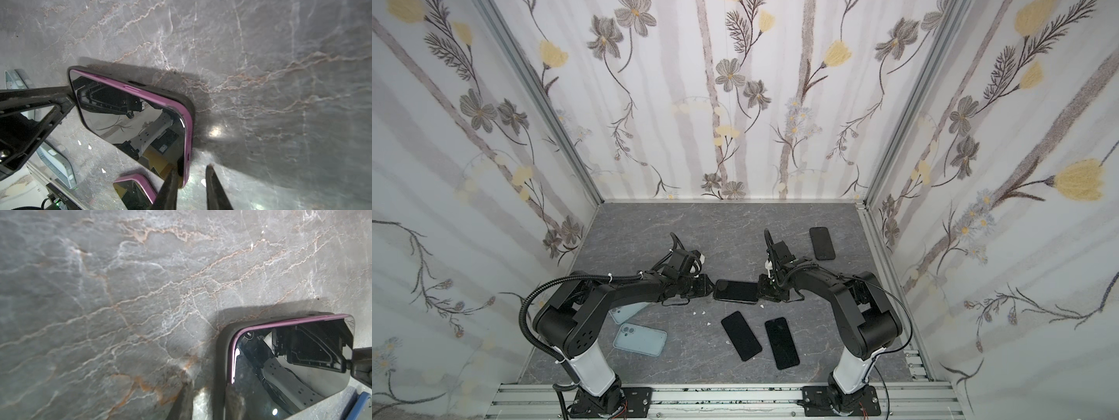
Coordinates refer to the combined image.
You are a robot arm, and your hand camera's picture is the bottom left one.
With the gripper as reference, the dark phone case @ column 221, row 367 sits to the right.
